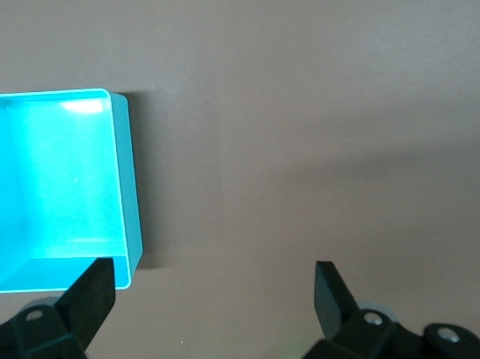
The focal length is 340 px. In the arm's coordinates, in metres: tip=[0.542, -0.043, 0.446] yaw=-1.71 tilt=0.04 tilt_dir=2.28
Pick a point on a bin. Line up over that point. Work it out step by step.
Bin: at (126, 183)
Going straight down, the gripper lands at: (237, 157)
Error right in the image: about -0.182 m
Error up in the image: about -0.033 m
Image right, in the arm's axes = (cos(yaw), sin(yaw)) = (cos(-1.71), sin(-1.71)) = (-0.139, -0.990)
Image up, in the arm's axes = (-sin(yaw), cos(yaw)) = (0.990, -0.139)
Move = error right * image right + error up * image up = -0.182 * (-0.139, -0.990) + (-0.033) * (0.990, -0.139) = (-0.007, 0.185) m
New position = tip + move = (0.542, -0.043) + (-0.007, 0.185) = (0.535, 0.142) m
Distance to move = sqrt((-0.007)^2 + 0.185^2) = 0.185 m
Lined up before the move (within 0.02 m)? 0.185 >= 0.02, so no
